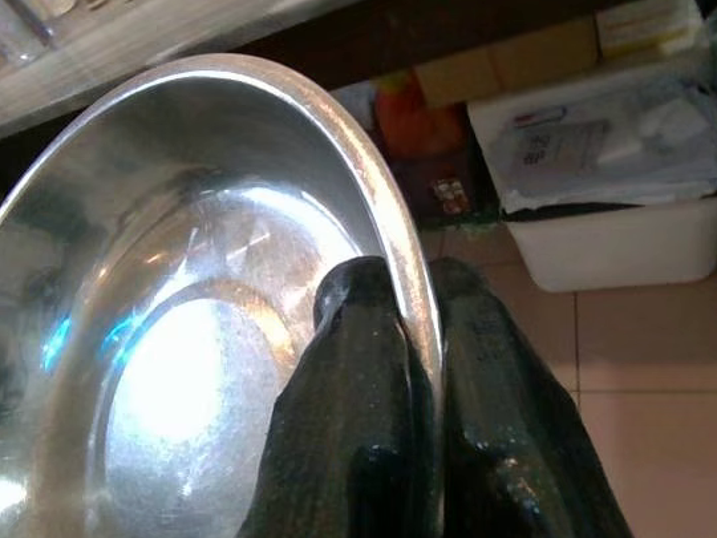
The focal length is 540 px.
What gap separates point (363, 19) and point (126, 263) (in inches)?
12.74

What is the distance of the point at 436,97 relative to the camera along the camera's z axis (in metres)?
0.976

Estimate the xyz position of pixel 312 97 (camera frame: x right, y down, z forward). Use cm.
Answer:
(-0.9, -3.2, 9.9)

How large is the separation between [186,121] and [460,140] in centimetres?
98.7

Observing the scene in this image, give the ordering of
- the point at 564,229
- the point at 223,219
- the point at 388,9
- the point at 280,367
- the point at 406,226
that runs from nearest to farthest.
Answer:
the point at 406,226, the point at 280,367, the point at 223,219, the point at 388,9, the point at 564,229

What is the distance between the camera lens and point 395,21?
16.45 inches

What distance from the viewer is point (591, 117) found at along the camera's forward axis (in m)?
0.831

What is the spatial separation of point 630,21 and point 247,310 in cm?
92.6

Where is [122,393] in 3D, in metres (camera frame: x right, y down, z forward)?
(-0.072, 0.038, 0.168)

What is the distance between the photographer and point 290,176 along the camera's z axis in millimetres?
135

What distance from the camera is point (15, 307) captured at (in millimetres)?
173

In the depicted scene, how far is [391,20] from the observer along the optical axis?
16.43 inches

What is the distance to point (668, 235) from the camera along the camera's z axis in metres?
0.789

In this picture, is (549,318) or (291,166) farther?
(549,318)

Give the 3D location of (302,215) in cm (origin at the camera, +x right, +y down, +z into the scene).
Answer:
(-1.4, -1.4, 13.7)

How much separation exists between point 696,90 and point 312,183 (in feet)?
2.819

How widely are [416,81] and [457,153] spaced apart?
0.541 feet

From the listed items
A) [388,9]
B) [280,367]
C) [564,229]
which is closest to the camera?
[280,367]

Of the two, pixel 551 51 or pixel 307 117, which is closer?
pixel 307 117

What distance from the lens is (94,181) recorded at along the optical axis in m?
0.162

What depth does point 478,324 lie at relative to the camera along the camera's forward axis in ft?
0.234

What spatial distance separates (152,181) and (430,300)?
11.9 cm

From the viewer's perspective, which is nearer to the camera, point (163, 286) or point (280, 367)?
point (280, 367)
